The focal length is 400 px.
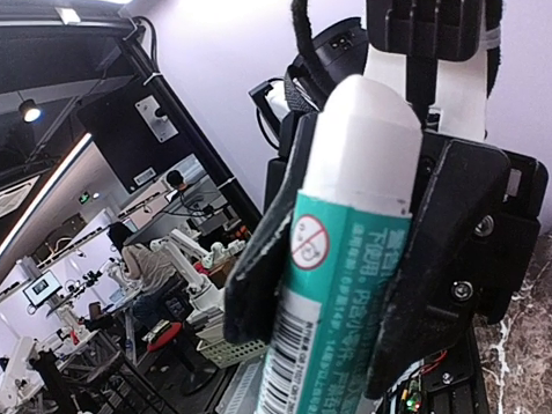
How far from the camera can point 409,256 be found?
74 millimetres

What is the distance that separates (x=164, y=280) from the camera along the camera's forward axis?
324.0cm

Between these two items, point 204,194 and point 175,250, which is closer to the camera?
point 204,194

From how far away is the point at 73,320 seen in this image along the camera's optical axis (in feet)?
9.143

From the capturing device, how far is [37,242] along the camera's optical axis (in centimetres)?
447.4

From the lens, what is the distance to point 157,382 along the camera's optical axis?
3.221 m

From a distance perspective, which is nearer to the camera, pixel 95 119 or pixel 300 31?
pixel 300 31

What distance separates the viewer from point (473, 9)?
96mm

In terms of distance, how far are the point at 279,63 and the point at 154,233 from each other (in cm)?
62.6

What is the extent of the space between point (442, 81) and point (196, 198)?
0.882 meters

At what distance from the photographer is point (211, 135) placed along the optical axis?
29.33 inches

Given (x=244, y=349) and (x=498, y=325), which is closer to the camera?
(x=498, y=325)

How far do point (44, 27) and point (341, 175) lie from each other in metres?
0.594

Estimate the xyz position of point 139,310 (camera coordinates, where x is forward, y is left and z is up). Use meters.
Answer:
(3.334, 1.229, -0.916)

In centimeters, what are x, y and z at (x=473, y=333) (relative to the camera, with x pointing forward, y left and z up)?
(49.4, -28.1, -17.5)

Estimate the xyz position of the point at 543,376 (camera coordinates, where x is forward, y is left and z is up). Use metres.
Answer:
(0.346, -0.301, -0.184)

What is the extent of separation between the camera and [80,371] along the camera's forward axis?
103.52 inches

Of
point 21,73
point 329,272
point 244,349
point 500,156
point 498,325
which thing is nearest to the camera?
point 329,272

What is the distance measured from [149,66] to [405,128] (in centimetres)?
74.7

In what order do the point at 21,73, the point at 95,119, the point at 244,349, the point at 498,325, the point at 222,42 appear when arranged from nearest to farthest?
the point at 498,325, the point at 222,42, the point at 95,119, the point at 244,349, the point at 21,73

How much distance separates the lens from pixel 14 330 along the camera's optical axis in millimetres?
2752

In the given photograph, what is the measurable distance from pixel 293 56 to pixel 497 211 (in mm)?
591

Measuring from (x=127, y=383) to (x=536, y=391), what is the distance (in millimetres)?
2924
